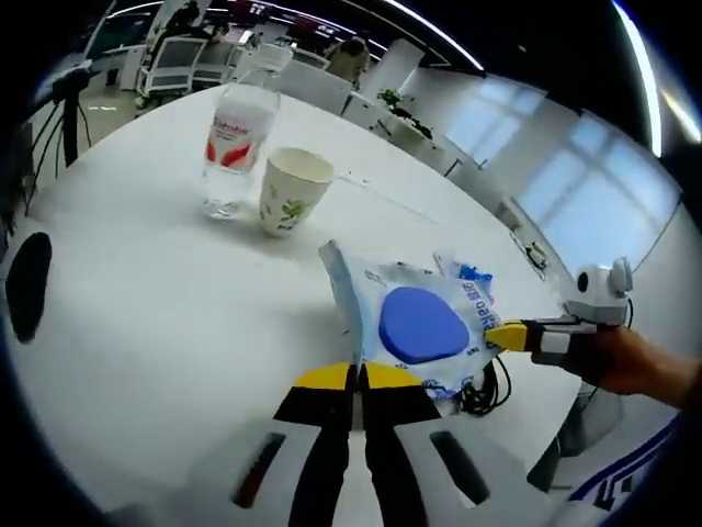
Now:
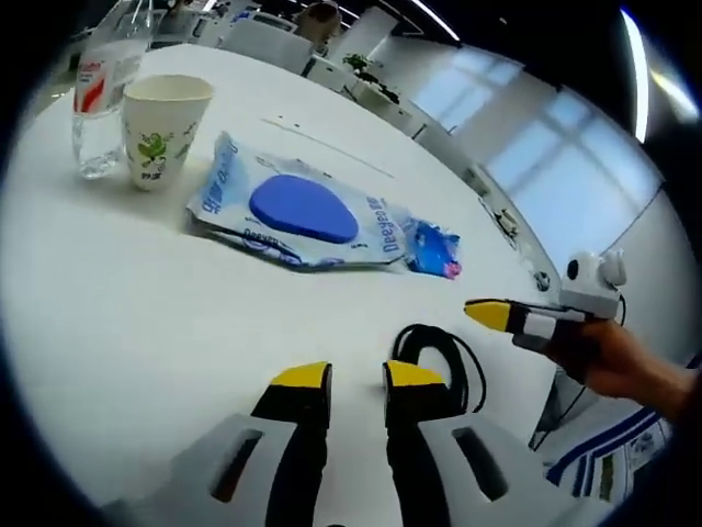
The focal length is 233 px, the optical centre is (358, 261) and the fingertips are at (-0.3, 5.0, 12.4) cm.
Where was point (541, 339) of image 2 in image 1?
[557, 355]
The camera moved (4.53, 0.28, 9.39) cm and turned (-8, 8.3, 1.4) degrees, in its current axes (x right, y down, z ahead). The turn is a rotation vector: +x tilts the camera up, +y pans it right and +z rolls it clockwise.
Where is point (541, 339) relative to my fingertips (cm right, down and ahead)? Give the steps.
Same point in image 1: (557, 355)
Lens distortion: too large to triangulate
Depth by eye: about 15.9 cm
Right of the camera: about 17.2 cm
Down from the camera: about 7.4 cm
Offset = (right, down, depth) - fingertips = (17.2, 7.4, 15.9) - (-0.3, 5.0, 12.4) = (17.5, 2.4, 3.5) cm
Between the fingers? no
